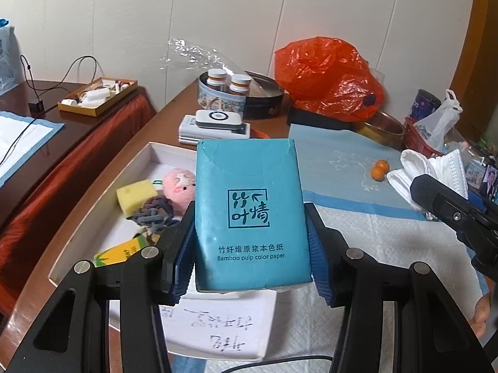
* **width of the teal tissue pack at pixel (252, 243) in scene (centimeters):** 4.7
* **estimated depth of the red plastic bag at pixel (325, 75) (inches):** 22.7
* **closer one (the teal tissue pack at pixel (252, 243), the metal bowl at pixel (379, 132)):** teal tissue pack
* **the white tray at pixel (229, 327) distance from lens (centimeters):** 21.2
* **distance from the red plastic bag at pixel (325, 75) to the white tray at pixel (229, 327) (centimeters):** 58.1
